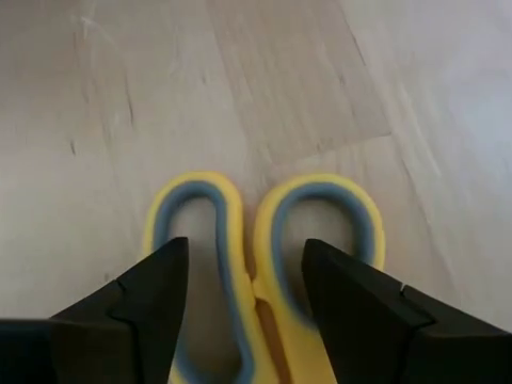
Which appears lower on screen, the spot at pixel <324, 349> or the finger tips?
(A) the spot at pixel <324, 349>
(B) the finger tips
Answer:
(A)
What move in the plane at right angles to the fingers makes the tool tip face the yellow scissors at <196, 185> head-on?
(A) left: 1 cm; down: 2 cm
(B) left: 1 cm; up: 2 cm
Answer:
(B)
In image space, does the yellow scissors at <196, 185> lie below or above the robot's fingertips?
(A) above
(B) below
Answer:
(A)
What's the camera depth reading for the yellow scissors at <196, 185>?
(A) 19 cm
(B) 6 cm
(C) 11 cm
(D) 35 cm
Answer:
(C)
